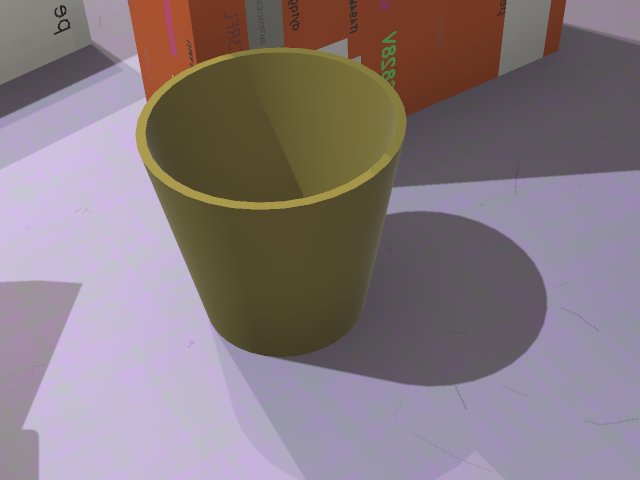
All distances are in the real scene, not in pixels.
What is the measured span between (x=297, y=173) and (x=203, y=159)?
36 millimetres

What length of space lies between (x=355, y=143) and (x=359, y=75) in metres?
0.025

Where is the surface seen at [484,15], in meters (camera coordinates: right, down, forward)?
(0.070, -0.096, 0.410)

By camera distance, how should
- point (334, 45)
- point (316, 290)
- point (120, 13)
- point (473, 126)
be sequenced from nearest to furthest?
point (316, 290), point (334, 45), point (473, 126), point (120, 13)

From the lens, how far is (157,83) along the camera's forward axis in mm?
387

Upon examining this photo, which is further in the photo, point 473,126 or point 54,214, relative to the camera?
point 473,126

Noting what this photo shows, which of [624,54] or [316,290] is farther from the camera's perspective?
[624,54]

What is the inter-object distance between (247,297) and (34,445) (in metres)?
0.081

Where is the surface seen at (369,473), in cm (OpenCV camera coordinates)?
(1.5, 7.0, 28.9)

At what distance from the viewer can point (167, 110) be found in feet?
1.006

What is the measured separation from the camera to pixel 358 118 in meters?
0.318

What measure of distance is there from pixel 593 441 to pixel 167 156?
6.30 inches

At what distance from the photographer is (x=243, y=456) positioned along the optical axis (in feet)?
0.967

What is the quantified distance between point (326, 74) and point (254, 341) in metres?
0.092

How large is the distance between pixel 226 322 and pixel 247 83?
0.080 meters

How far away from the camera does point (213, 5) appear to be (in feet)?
1.082

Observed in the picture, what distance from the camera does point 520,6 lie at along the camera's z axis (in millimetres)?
420

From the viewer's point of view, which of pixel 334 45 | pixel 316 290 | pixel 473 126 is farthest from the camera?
pixel 473 126

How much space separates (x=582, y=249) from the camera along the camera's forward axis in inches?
14.02

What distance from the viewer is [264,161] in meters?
0.341

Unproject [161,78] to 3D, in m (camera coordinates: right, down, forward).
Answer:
(-0.063, -0.064, 0.380)

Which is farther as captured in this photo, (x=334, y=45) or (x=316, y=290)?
(x=334, y=45)

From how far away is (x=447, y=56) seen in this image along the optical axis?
16.21 inches
